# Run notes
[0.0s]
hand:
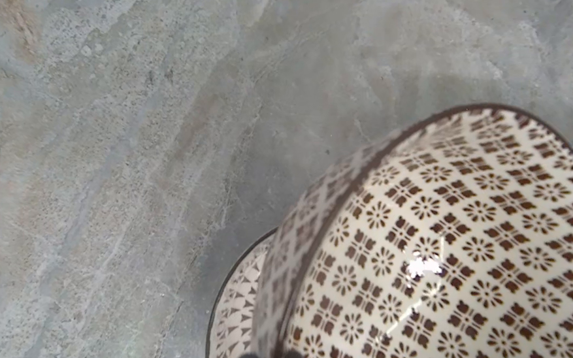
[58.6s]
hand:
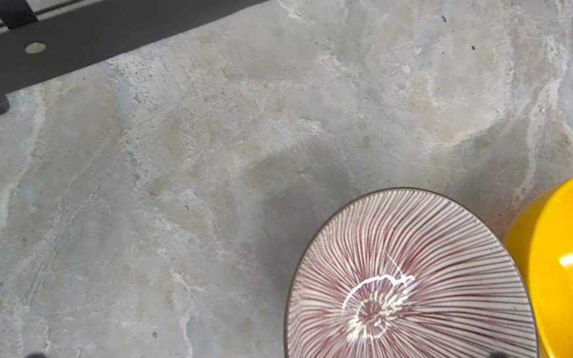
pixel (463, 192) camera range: 0.28m
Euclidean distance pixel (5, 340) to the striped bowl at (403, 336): 0.20m
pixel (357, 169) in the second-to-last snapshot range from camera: 0.10m
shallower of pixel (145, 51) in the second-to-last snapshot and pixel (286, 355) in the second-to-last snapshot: pixel (286, 355) in the second-to-last snapshot
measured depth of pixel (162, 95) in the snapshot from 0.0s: 0.27m
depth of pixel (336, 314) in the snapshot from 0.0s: 0.15m
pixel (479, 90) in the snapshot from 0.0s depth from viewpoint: 0.31m
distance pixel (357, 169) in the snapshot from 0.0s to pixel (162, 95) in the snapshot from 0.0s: 0.19m
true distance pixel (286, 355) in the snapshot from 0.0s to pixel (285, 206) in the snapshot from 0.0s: 0.19m
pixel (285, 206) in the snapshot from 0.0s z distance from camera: 0.28m
